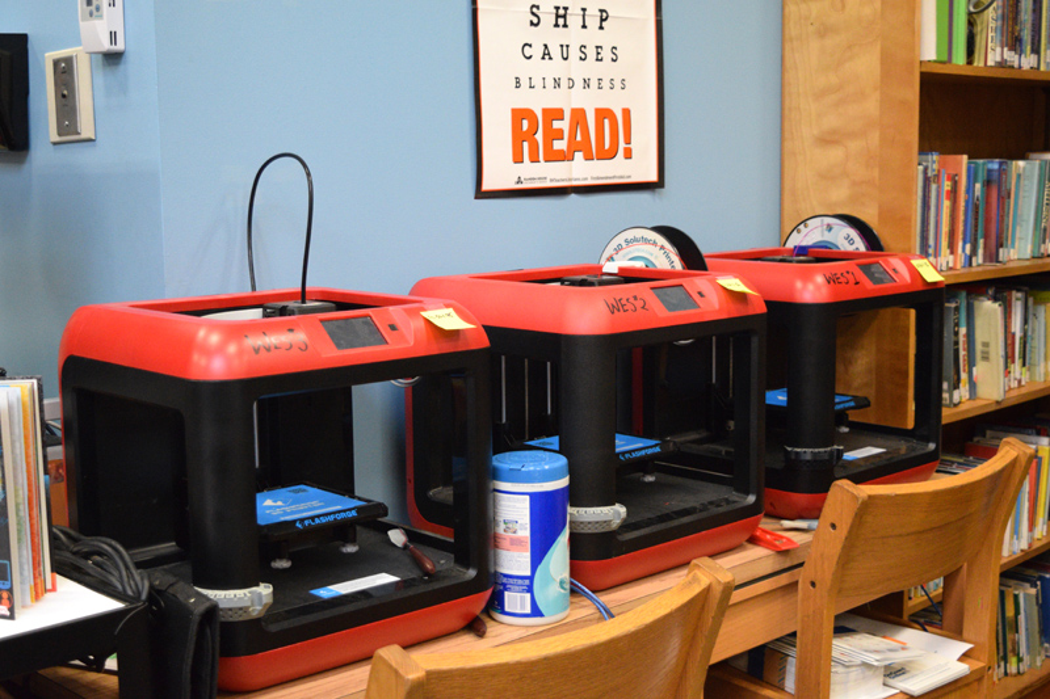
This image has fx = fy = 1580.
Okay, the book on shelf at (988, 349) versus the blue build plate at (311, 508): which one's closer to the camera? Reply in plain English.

It looks like the blue build plate is nearer.

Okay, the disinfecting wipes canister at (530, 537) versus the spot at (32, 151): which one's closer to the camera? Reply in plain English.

It looks like the disinfecting wipes canister at (530, 537) is nearer.

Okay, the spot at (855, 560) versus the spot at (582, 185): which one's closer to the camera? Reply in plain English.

It looks like the spot at (855, 560) is nearer.

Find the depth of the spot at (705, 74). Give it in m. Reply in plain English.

It's about 2.98 m away.

